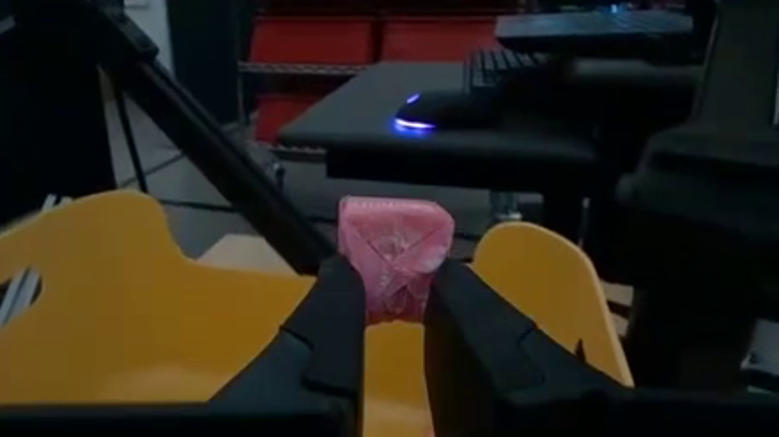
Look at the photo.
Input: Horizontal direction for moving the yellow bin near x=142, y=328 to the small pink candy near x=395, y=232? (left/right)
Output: right
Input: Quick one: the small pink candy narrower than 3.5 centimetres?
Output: yes
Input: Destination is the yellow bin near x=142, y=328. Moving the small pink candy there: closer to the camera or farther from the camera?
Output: farther
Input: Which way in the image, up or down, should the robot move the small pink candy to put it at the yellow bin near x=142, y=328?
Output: down
